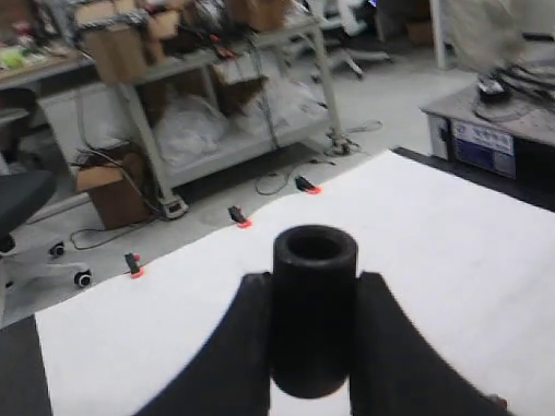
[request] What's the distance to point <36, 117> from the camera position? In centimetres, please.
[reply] 322.2
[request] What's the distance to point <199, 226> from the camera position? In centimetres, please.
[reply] 234.9
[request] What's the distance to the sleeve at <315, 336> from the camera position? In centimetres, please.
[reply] 11.1
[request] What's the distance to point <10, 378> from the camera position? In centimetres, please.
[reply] 62.1
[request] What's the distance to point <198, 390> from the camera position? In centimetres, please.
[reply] 8.2
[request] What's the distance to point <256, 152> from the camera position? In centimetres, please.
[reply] 258.7
